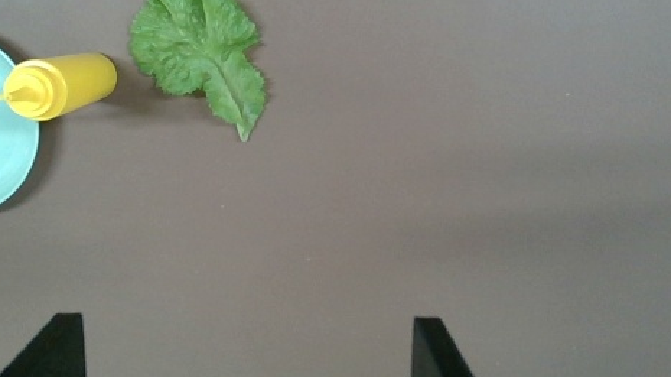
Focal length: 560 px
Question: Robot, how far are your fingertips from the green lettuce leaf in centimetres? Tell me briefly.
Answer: I estimate 41.9cm.

